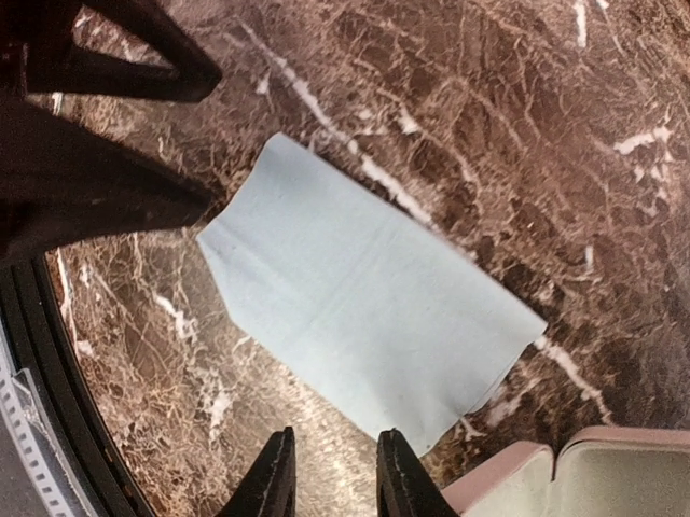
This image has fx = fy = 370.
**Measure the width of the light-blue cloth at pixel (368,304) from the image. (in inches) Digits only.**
3.1

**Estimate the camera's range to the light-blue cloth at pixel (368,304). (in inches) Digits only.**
5.7

